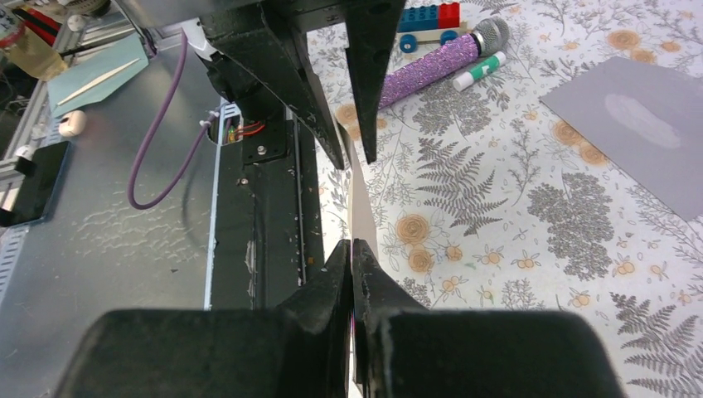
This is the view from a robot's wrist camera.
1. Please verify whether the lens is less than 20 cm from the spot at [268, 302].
No.
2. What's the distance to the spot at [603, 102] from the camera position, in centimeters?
Approx. 46.3 cm.
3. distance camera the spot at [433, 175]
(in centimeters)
Approx. 46.9 cm.
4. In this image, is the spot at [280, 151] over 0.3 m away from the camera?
Yes.
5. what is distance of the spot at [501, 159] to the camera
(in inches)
Approx. 18.0 in.
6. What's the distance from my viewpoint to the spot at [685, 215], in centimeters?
Approx. 38.0 cm.
